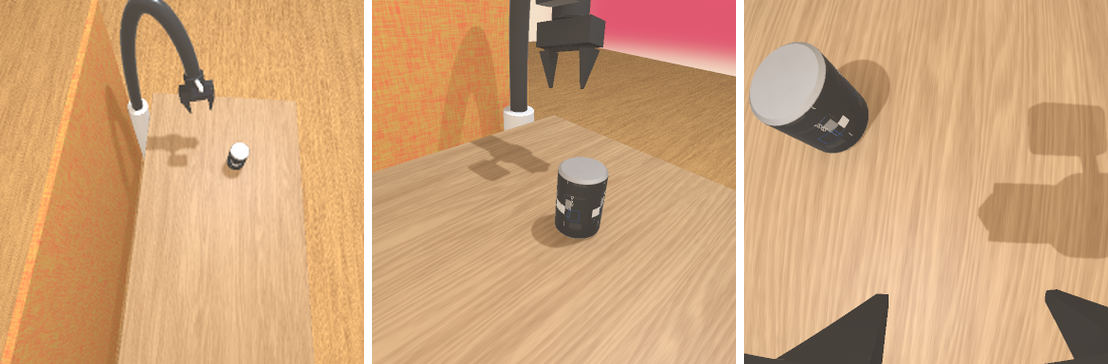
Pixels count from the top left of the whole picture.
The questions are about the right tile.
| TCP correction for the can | left 10.2 cm and up 9.8 cm |
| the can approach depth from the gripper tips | 10.7 cm |
